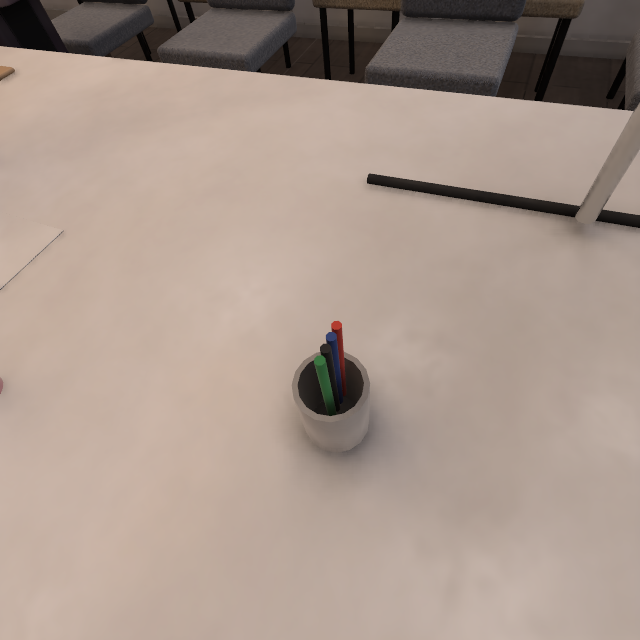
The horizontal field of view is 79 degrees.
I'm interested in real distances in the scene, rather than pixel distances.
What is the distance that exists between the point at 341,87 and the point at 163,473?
77.4 centimetres

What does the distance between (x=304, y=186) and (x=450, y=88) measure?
0.940m

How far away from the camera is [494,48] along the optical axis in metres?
1.292

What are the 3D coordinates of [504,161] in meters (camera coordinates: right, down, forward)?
(0.290, -0.249, 0.609)

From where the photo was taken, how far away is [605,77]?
208.9 cm

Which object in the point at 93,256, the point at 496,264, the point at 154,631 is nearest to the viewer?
the point at 154,631

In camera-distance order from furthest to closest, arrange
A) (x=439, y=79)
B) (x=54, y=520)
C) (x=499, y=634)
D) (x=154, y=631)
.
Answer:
(x=439, y=79), (x=54, y=520), (x=154, y=631), (x=499, y=634)

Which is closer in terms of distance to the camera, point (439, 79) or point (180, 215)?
point (180, 215)

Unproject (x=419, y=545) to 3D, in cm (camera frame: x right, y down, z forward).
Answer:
(8.5, 19.2, 33.1)

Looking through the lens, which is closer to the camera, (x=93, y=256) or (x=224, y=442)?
(x=224, y=442)

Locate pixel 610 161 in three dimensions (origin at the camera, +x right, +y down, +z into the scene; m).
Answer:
(0.322, -0.175, 0.429)

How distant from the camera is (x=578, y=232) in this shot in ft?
1.679

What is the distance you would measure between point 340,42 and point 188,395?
300.1cm

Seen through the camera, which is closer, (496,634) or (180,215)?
(496,634)

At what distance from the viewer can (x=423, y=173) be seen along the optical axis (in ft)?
2.007

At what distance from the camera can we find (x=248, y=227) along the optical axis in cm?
58.0

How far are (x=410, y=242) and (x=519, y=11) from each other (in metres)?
1.389

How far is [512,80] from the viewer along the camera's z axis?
7.098 feet

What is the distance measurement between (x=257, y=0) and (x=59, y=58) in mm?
1009

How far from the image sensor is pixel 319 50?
103.22 inches

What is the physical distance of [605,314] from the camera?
0.439 m

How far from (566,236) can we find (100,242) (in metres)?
0.665

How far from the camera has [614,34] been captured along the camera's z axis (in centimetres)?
213.2
